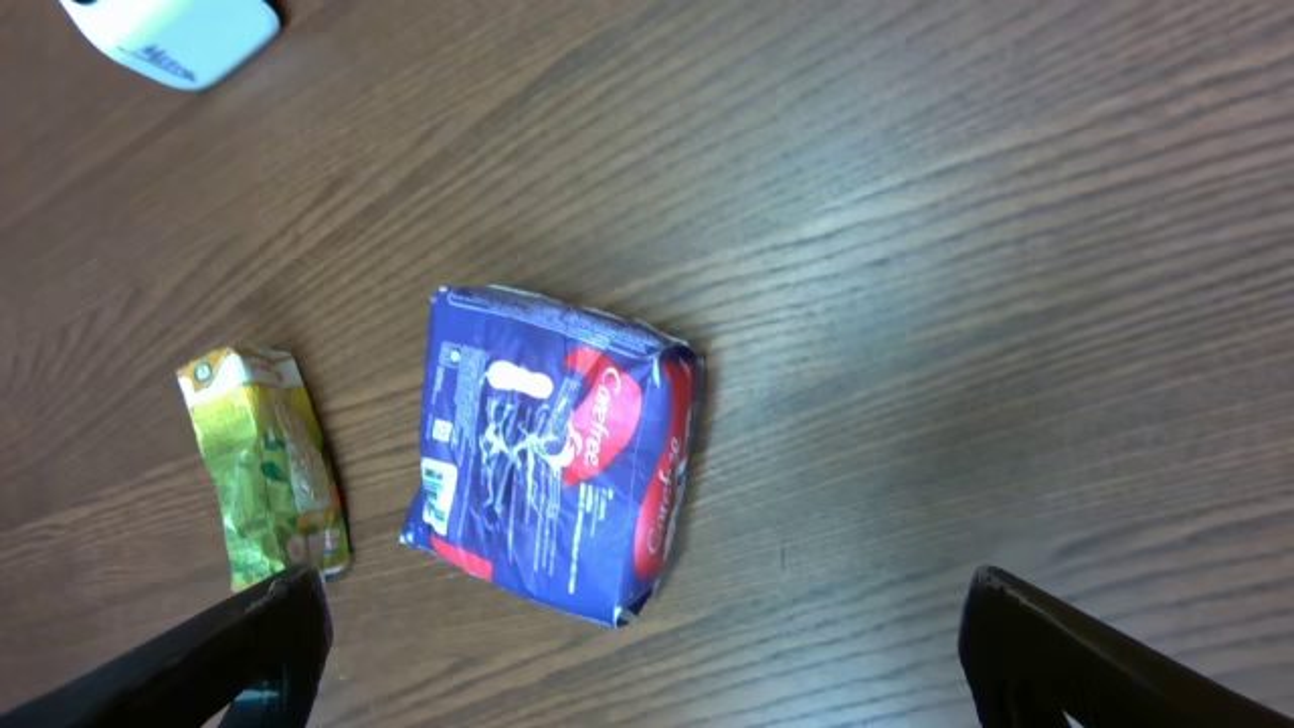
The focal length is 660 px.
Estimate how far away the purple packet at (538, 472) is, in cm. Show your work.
Real size ≈ 12.6 cm
Endpoints: (509, 589), (580, 308)
Size in pixels = √((580 − 509)² + (589 − 308)²) = 290 px
Distance = focal length × real size / size in pixels = 660 × 12.6 / 290 = 28.7 cm
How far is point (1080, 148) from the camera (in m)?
0.257
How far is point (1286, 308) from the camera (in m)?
0.239
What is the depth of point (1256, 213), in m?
0.241
